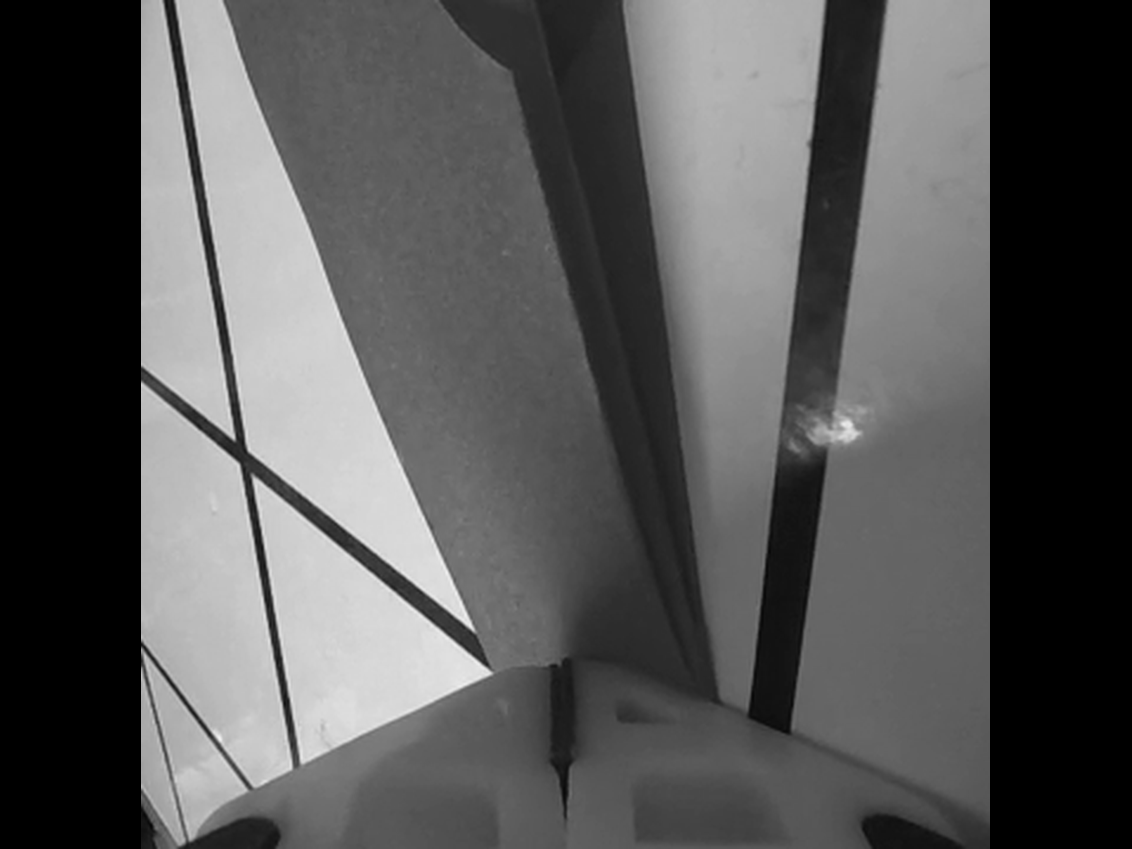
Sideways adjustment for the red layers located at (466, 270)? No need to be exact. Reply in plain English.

Just about 1 centimetre left.

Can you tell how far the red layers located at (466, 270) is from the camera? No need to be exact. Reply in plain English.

It's 8 centimetres away.

